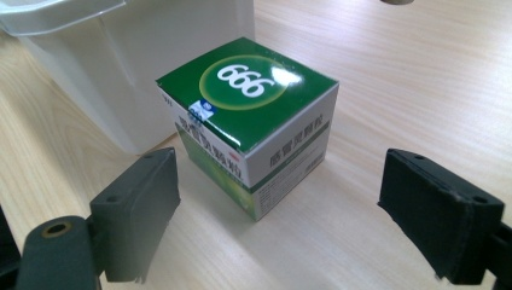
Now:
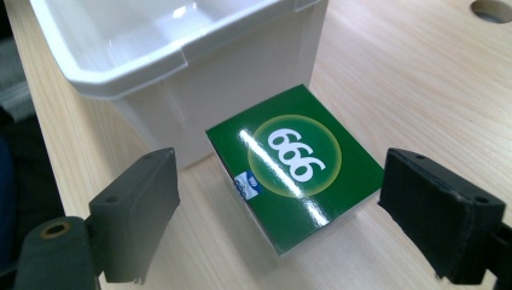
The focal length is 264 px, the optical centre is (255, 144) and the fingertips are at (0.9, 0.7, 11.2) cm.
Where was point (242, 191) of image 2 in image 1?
[197, 116]
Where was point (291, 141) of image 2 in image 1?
[240, 72]
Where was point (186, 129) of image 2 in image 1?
[138, 95]
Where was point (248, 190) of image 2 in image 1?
[203, 113]
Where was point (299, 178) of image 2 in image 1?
[251, 94]
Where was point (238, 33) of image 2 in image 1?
out of view
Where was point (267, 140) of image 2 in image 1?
[216, 75]
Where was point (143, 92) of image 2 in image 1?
[82, 32]
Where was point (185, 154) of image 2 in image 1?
[143, 132]
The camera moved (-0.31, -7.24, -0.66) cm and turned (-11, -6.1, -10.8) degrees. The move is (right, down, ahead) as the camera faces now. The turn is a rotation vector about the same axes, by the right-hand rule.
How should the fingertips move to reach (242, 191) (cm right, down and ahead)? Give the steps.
Same point in image 1: (197, 116)
Lens distortion: small
Corrected for the turn = (197, 116) rotated by (11, 6.1, 10.8) degrees = (235, 56)
Shift in y = 56 - 191 = -135 px
Pixels from centre = 56 - 144 = -88 px
Depth = (focal length * move down - pixels from centre * move ahead) / shift = (264 * (-7.24) - (-88) * (-0.66)) / (-135) = (-1911.36 - 58.08) / (-135) = -1969.44 / (-135) = 14.6 cm
Right of the camera = (x - centre x) * depth / focal length = (242 - 255) * 14.6 / 264 = -0.7 cm
Down from the camera = (y - centre y) * depth / focal length = (191 - 144) * 14.6 / 264 = 2.6 cm
From the fingertips = (right, down, depth) - fingertips = (-0.7, 2.6, 14.6) - (0.9, 0.7, 11.2) = (-1.6, 1.9, 3.4) cm
Is that point where the fingertips would close? no
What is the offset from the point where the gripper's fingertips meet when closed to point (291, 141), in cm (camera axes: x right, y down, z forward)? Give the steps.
Same point in image 1: (240, 72)
Lens distortion: small
Corrected for the turn = (240, 72) rotated by (11, 6.1, 10.8) degrees = (288, 15)
Shift in y = 15 - 141 = -126 px
Pixels from centre = 15 - 144 = -129 px
Depth = (focal length * move down - pixels from centre * move ahead) / shift = (264 * (-7.24) - (-129) * (-0.66)) / (-126) = (-1911.36 - 85.14) / (-126) = -1996.5 / (-126) = 15.8 cm
Right of the camera = (x - centre x) * depth / focal length = (291 - 255) * 15.8 / 264 = 2.2 cm
Down from the camera = (y - centre y) * depth / focal length = (141 - 144) * 15.8 / 264 = -0.2 cm
From the fingertips = (right, down, depth) - fingertips = (2.2, -0.2, 15.8) - (0.9, 0.7, 11.2) = (1.3, -0.9, 4.6) cm
Is that point where the fingertips would close? no
